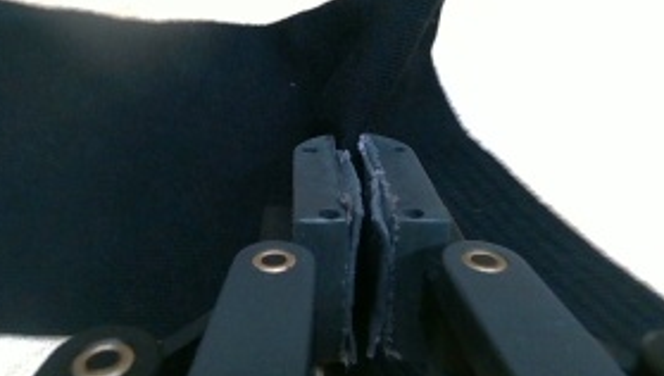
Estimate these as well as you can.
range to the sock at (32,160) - 9.6 cm.
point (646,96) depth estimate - 14.7 cm.
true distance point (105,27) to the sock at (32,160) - 4.0 cm.
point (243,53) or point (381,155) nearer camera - Point (381,155).
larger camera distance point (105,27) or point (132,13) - Point (132,13).
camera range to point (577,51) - 15.1 cm.
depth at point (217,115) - 10.8 cm.
